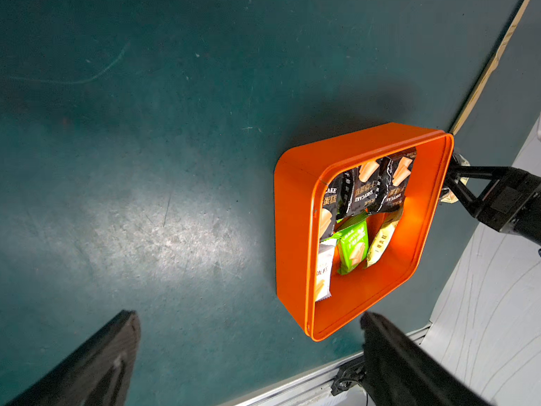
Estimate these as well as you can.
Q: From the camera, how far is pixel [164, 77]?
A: As far as I can tell, pixel [164, 77] is 5.5 inches from the camera.
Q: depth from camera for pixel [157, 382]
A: The estimated depth of pixel [157, 382] from the camera is 9.2 inches.
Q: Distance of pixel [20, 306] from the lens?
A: Looking through the camera, pixel [20, 306] is about 5.6 inches away.
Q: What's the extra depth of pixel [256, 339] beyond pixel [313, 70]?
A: In this image, pixel [256, 339] is behind pixel [313, 70] by roughly 3.9 inches.
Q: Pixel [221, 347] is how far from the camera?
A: The distance from the camera to pixel [221, 347] is 10.5 inches.
